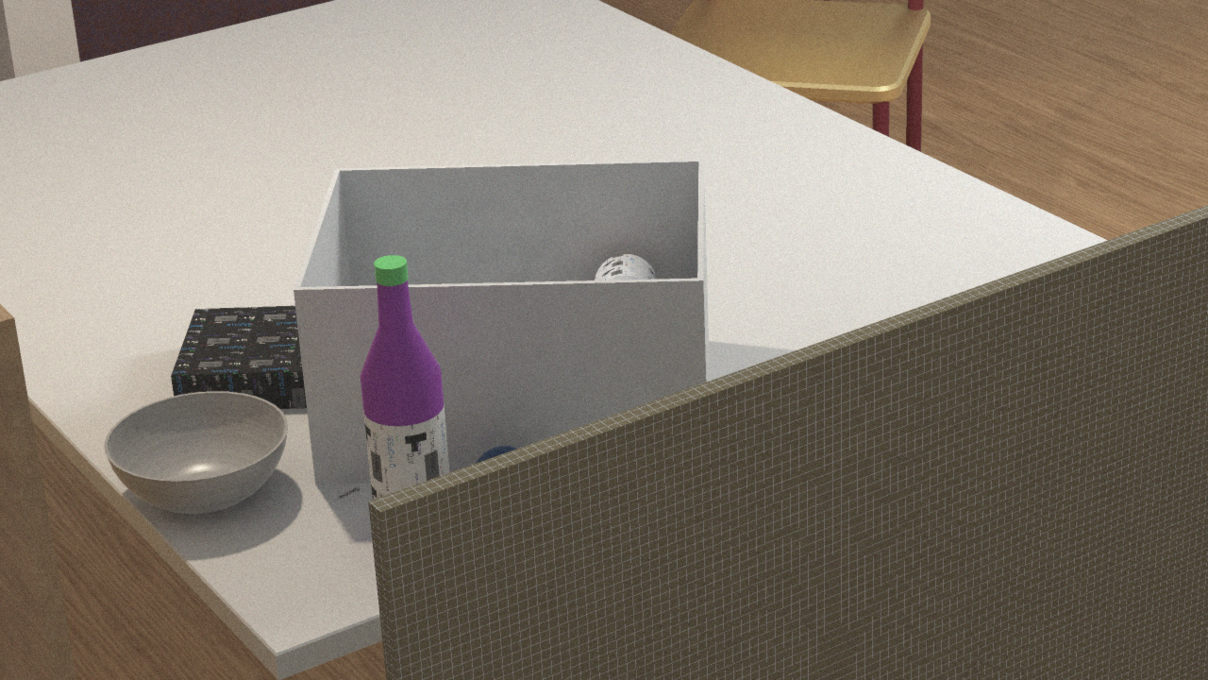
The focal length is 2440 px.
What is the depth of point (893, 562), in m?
2.221
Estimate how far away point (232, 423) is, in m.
2.527
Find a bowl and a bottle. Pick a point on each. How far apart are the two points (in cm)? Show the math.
Bowl: at (197, 450), depth ≈ 252.5 cm
Bottle: at (401, 392), depth ≈ 225.8 cm
Difference in the image plane ≈ 24.2 cm
Depth difference = 252.5 − 225.8 = 26.7 cm
Total distance = √(difference in the image plane² + depth difference²) = √(24.2² + 26.7²) = 36.0 cm
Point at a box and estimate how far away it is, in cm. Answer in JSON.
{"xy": [243, 354], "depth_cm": 264.9}
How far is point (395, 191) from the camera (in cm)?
265.4
